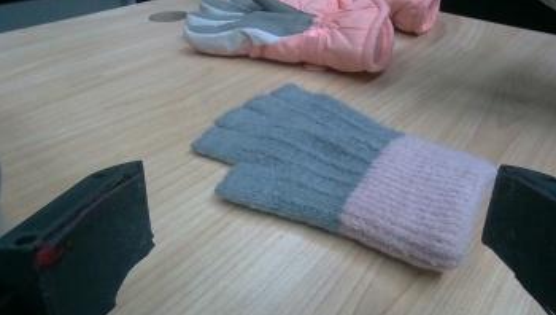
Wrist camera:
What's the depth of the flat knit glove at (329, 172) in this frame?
~18.0 centimetres

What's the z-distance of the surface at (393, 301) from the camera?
~13.4 centimetres

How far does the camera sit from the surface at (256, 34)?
~30.2 centimetres

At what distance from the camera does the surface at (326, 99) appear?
~23.6 centimetres

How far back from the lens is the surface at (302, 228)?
~16.5 centimetres

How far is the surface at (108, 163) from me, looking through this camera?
~20.6 centimetres

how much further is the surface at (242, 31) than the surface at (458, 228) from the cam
~17.1 centimetres

